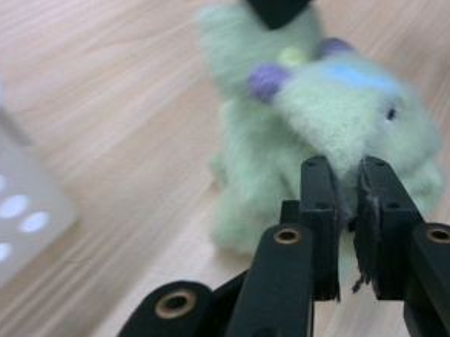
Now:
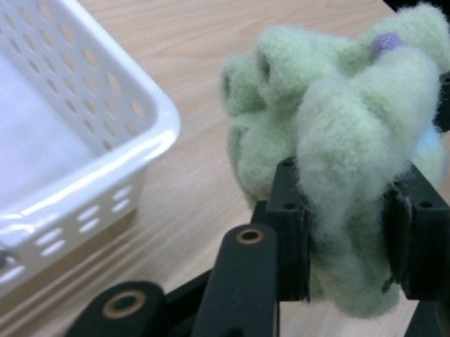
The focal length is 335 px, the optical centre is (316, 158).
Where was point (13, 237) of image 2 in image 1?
out of view
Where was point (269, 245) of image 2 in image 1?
on the gripper
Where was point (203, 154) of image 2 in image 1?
[155, 141]
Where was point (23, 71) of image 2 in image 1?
out of view
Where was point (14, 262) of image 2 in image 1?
out of view
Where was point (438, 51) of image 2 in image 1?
moved
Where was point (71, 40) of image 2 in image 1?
out of view
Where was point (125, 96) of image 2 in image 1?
out of view
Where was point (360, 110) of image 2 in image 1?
moved
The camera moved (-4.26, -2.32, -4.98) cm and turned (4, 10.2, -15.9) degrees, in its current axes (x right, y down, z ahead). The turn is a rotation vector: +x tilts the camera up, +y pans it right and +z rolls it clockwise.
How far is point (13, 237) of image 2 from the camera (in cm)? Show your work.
In image 1: out of view, so can't triangulate
Depth ≈ 8.5 cm
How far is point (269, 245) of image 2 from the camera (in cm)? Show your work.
In image 1: it moves with the camera, so can't triangulate
Depth ≈ 6.1 cm
